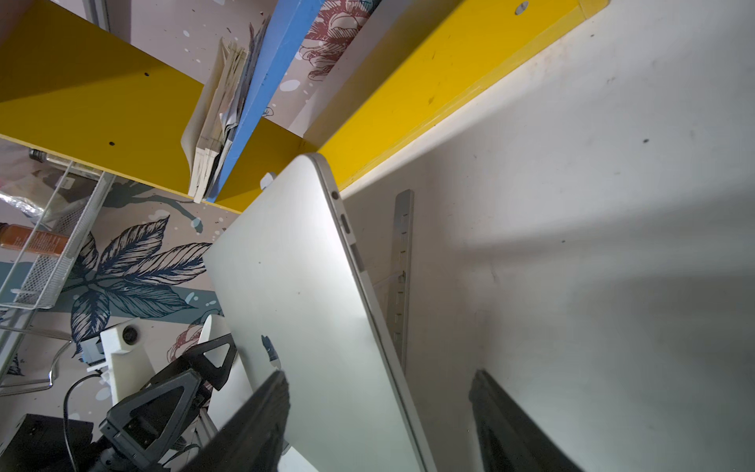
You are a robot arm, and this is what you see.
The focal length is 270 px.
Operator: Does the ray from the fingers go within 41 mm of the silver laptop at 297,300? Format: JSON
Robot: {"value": false}
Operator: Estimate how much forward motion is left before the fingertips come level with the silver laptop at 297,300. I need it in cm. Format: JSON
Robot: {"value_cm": 6.4}
